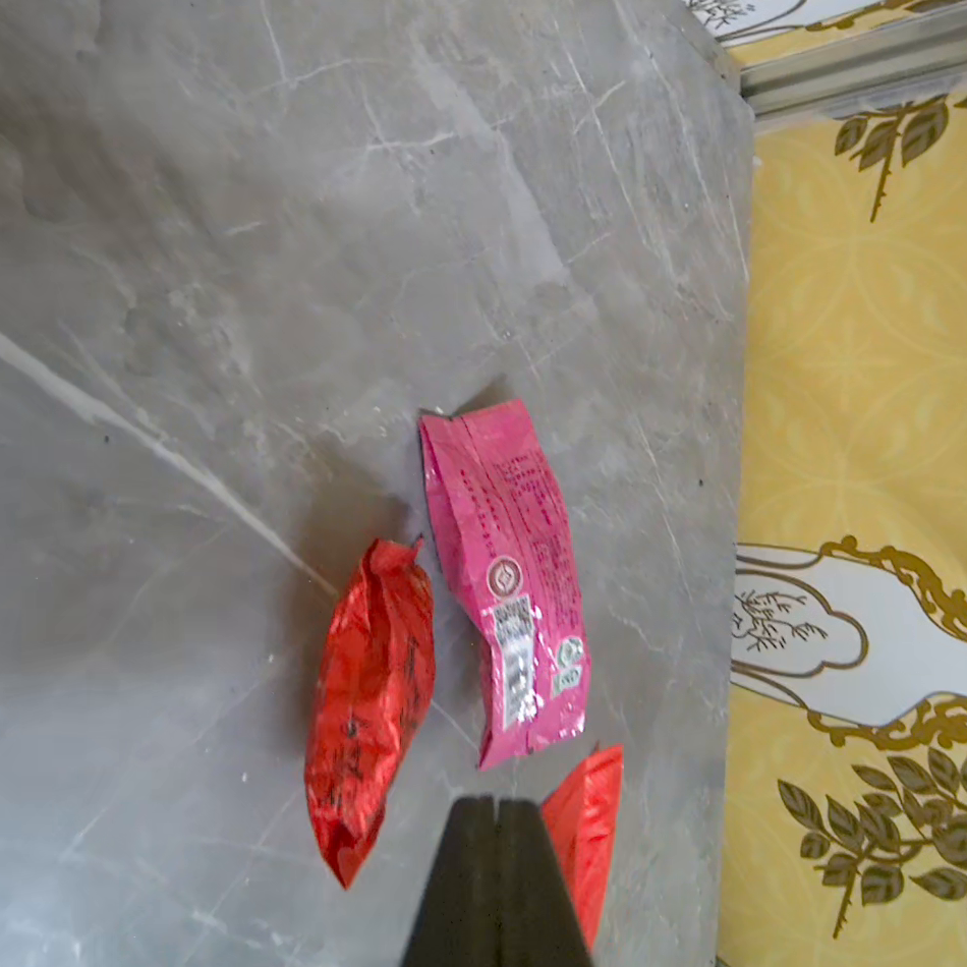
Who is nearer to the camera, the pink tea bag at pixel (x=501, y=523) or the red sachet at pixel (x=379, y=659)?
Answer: The nearer one is the red sachet.
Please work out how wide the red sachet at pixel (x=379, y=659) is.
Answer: Looks like 3.3 centimetres.
